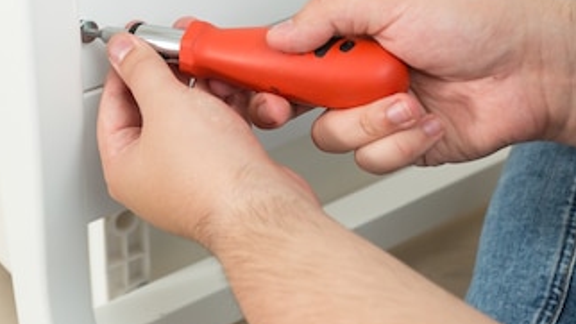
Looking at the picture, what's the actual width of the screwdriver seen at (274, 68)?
About 4.2 cm
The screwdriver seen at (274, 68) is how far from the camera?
About 125.0 cm
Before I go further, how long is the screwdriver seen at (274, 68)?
About 22.6 cm
